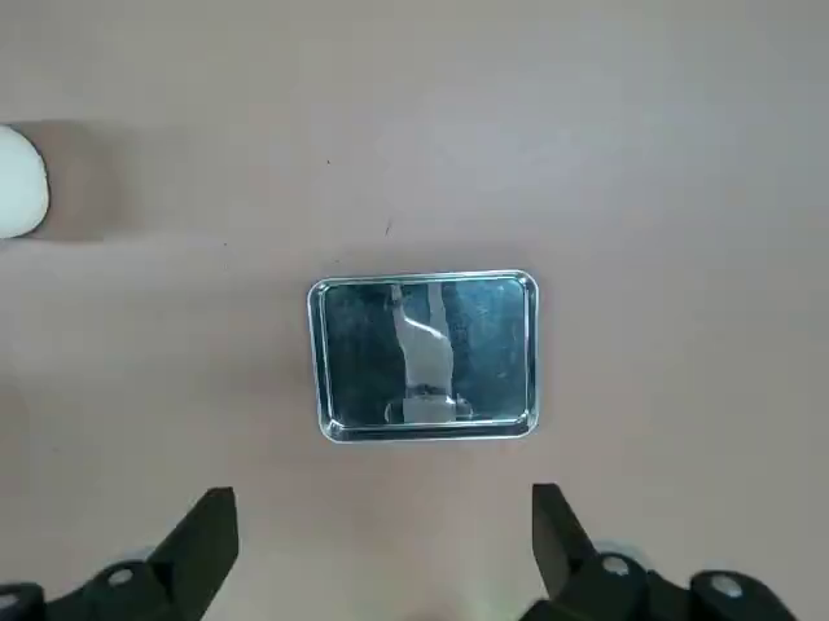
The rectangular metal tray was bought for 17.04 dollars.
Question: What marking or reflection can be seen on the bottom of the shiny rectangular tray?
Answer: A pale, uneven streak runs down the middle of its darker, reflective bottom.

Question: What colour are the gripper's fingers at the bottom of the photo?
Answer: Black

Question: How far away from the fingertips is the metal tray at (425,356)? A rough figure will do.
Answer: approx. 0.45m

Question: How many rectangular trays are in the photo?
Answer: Just one

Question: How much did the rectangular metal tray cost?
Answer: 17.04 dollars

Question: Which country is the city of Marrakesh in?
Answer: Morocco

